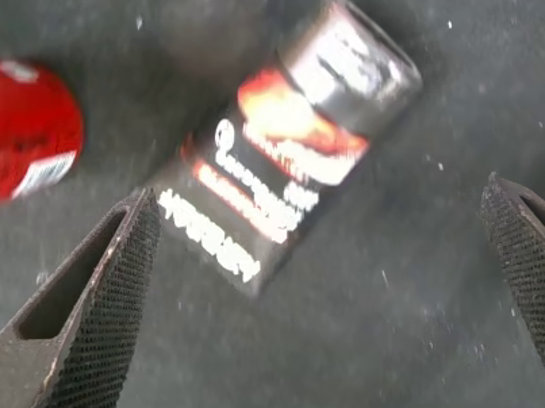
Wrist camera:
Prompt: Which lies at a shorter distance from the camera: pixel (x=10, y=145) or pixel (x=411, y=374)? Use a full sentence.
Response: Of pixel (x=10, y=145) and pixel (x=411, y=374), the shallower in depth is pixel (x=10, y=145).

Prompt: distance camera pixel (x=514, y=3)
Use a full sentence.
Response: The picture puts pixel (x=514, y=3) at a depth of 6.7 inches.

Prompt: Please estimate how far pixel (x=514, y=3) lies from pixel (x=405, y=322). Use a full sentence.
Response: The distance separating pixel (x=514, y=3) and pixel (x=405, y=322) is roughly 5.8 inches.

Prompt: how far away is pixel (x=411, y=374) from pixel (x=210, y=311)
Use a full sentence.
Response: Between pixel (x=210, y=311) and pixel (x=411, y=374), the distance is 4.2 inches.

